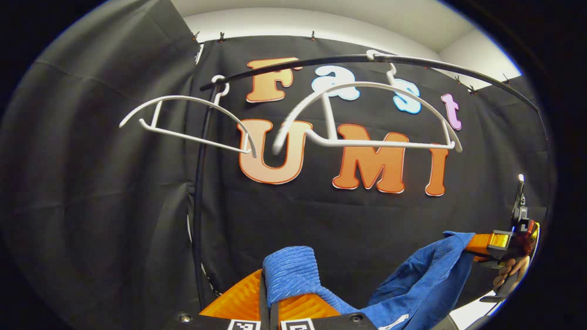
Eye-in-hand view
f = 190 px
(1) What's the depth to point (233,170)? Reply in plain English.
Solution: Somewhere near 82 cm.
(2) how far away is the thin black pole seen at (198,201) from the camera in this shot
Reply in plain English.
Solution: Close to 34 cm.
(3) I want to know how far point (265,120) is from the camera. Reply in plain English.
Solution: Looks like 80 cm.
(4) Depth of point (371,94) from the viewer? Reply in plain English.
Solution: Roughly 77 cm.
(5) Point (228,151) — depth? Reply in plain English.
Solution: 83 cm from the camera.
